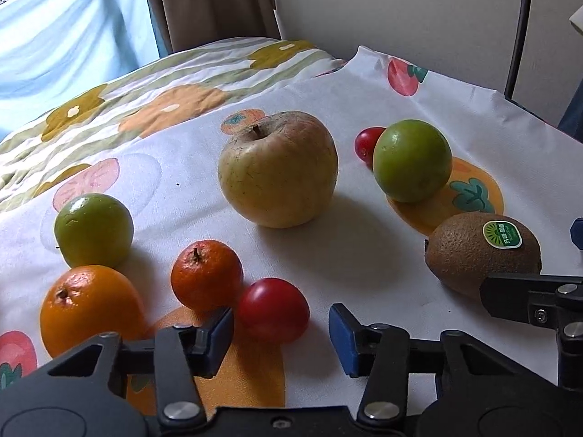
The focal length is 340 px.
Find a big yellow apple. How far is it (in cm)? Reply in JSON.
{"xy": [279, 166], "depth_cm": 17.4}
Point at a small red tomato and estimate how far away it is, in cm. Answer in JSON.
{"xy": [273, 308], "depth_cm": 14.8}
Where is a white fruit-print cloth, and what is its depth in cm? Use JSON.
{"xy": [378, 266], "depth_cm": 18.3}
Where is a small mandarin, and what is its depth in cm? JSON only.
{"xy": [205, 275], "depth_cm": 16.5}
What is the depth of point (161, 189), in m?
0.262
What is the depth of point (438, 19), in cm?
63.9
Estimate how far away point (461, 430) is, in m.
0.050
